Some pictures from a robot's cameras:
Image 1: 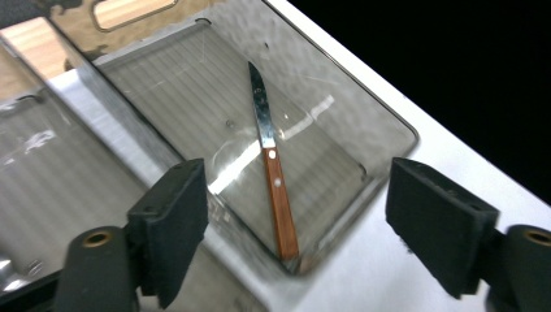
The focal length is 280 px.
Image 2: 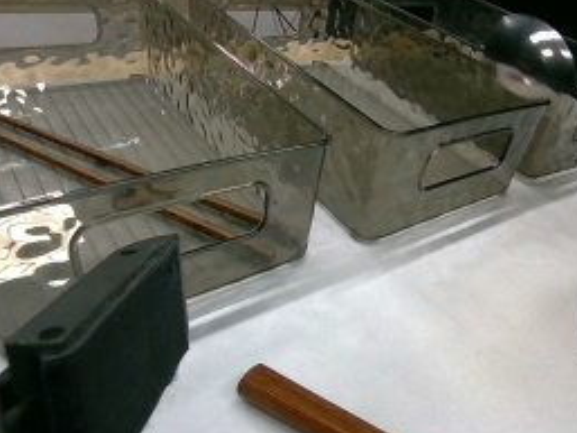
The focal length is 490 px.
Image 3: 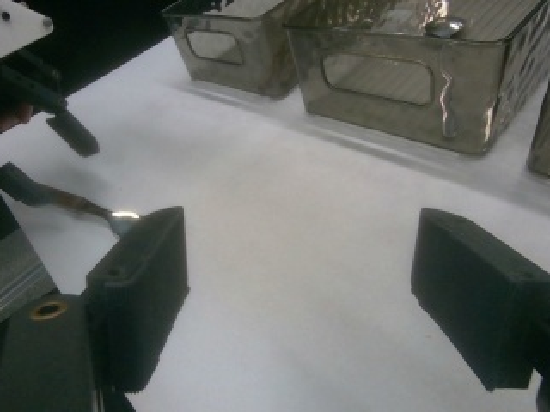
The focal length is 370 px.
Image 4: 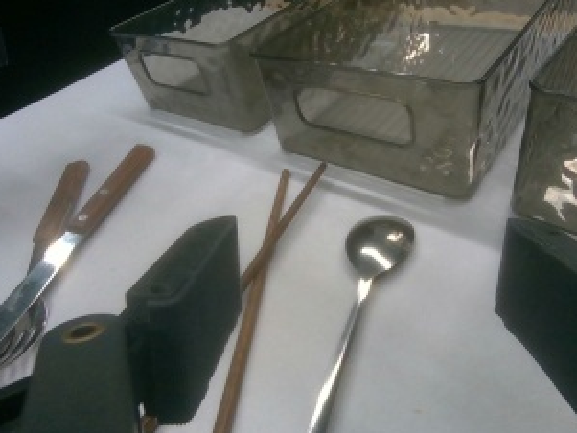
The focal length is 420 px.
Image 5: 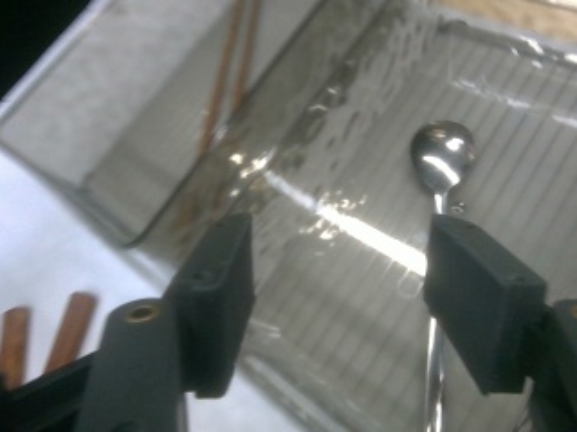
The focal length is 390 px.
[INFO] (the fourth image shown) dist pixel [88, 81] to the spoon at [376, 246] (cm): 43.8
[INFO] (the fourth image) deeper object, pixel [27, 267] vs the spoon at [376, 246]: pixel [27, 267]
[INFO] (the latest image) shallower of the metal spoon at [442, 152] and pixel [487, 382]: pixel [487, 382]
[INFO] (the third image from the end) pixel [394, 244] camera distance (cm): 21.2
